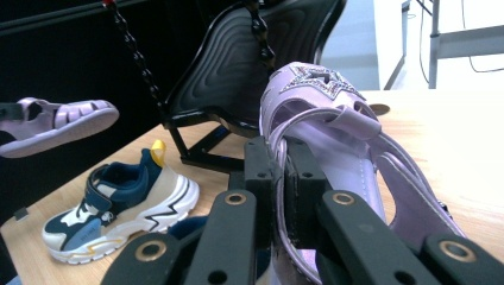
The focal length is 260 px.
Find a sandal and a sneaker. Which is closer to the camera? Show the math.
Sandal: at (52, 125), depth ≈ 39.6 cm
Sneaker: at (140, 197), depth ≈ 32.8 cm
Compare the depths: 32.8 < 39.6
Answer: sneaker
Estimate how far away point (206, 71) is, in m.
0.468
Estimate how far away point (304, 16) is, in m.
0.391
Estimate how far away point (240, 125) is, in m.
0.324
